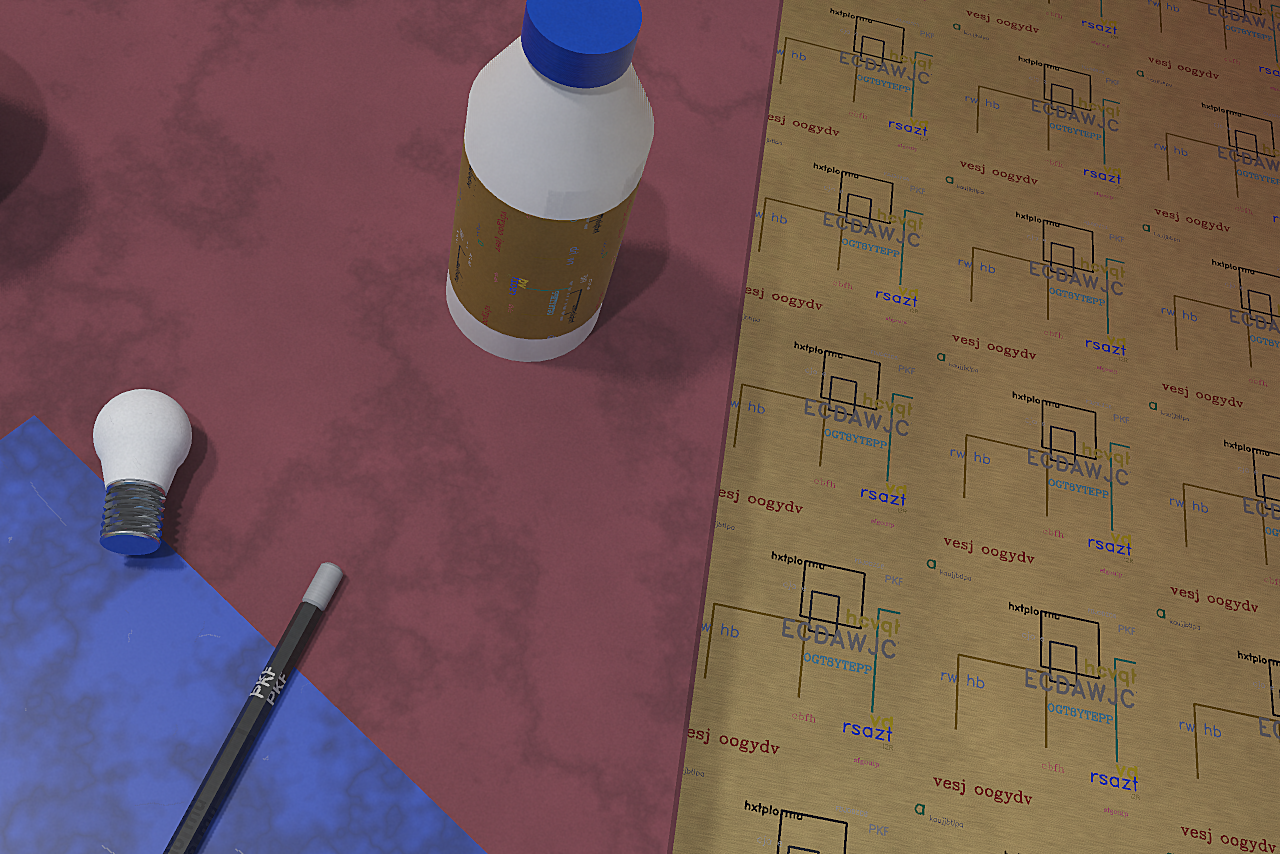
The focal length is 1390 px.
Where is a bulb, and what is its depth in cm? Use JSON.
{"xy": [138, 466], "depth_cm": 39.8}
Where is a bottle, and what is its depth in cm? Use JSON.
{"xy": [548, 178], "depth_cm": 37.8}
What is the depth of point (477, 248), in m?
0.419
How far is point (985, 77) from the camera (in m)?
1.616
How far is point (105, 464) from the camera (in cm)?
40.1
